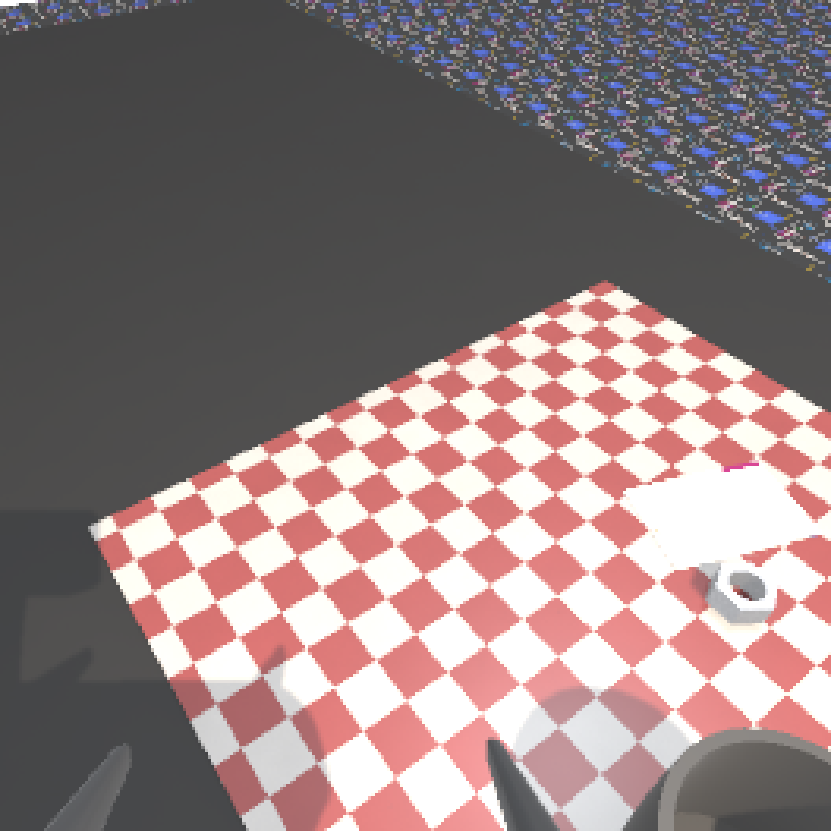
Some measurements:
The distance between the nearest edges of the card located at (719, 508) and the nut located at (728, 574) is 8 mm.
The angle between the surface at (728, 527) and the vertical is 90°.
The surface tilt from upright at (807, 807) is 1°.
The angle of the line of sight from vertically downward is 46°.
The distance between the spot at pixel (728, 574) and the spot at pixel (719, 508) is 55 mm.
